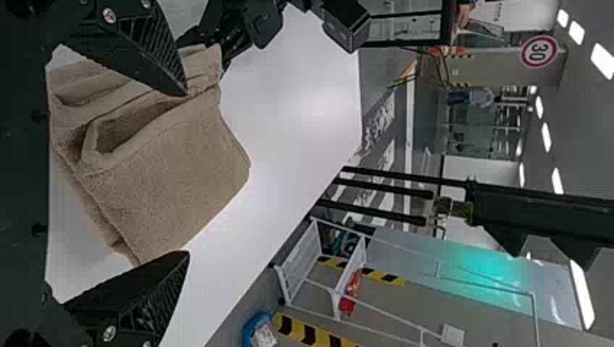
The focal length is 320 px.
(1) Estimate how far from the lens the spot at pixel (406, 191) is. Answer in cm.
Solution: 251 cm
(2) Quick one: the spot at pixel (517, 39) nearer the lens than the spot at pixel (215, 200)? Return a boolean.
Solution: false
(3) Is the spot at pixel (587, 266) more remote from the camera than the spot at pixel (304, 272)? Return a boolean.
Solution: false
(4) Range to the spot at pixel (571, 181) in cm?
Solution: 562 cm
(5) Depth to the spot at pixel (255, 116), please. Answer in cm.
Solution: 51 cm
